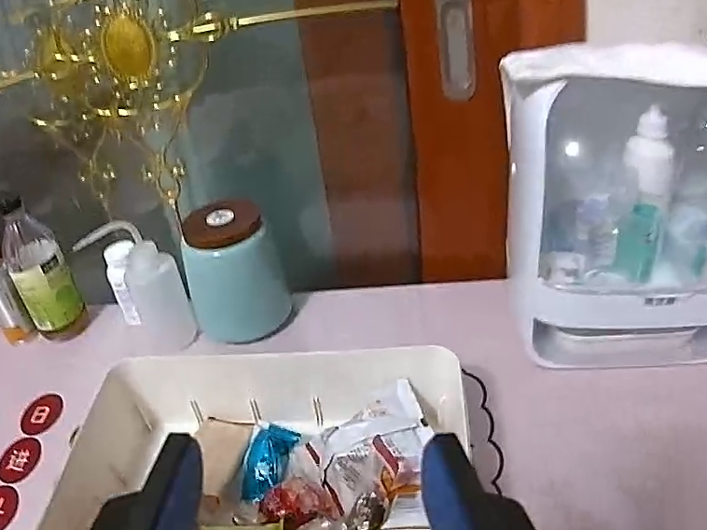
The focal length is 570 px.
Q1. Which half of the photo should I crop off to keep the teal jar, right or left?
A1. Right.

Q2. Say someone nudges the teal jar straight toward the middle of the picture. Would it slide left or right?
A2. Right.

